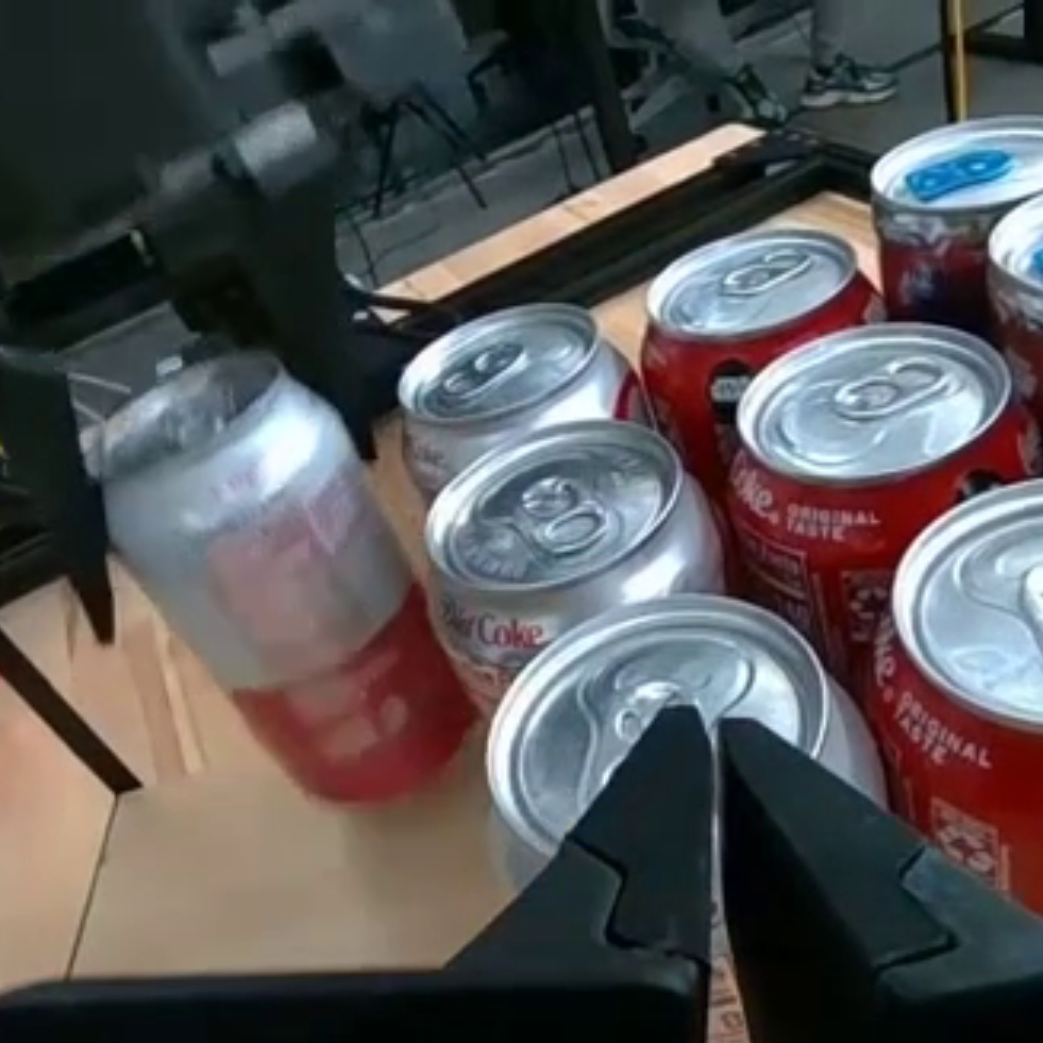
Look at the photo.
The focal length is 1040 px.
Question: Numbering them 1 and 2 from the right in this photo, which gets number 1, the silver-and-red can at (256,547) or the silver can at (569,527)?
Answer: The silver can

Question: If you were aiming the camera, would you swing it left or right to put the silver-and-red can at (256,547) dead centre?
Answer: Left

